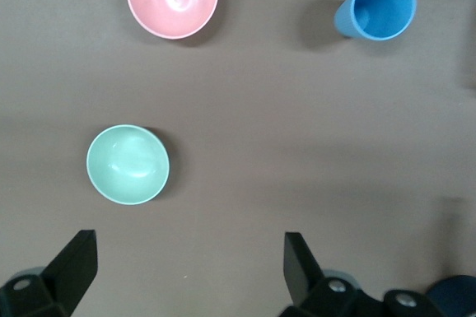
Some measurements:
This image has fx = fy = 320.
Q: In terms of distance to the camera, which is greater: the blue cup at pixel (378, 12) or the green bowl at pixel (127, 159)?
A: the green bowl
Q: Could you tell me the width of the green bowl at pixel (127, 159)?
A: 0.141 meters
